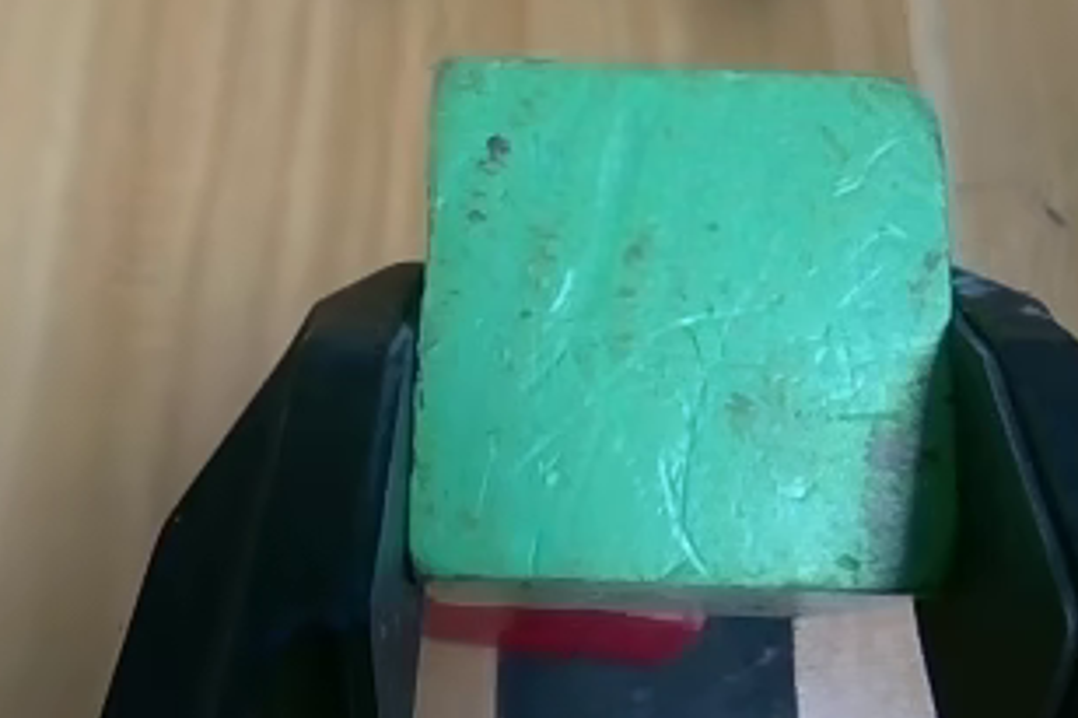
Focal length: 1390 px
the green block @ (684, 404) depth (from camera)	10.8 centimeters.
the green block @ (684, 404) grasp width	4.1 centimeters.
